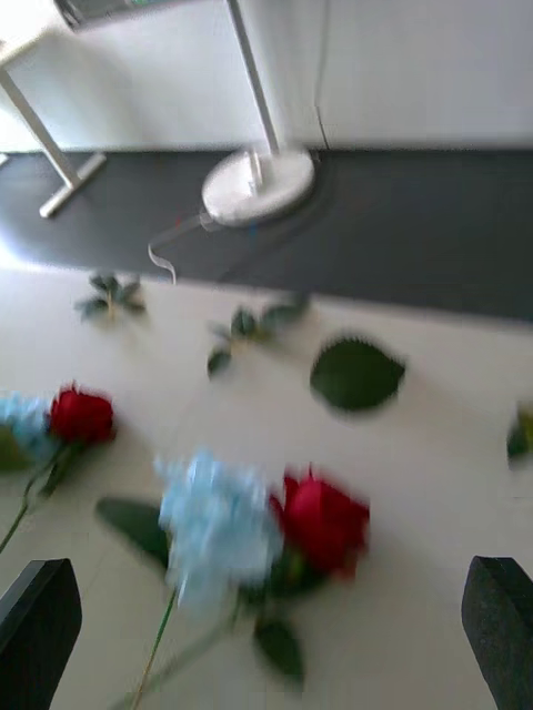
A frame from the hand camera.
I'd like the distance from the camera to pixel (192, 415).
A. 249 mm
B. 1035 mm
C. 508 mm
C
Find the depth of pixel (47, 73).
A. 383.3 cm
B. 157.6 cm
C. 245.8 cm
C
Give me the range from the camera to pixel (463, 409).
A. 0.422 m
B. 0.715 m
A
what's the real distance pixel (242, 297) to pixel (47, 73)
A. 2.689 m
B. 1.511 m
A
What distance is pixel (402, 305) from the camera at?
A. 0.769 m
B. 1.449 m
B
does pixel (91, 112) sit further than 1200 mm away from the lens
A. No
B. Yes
B
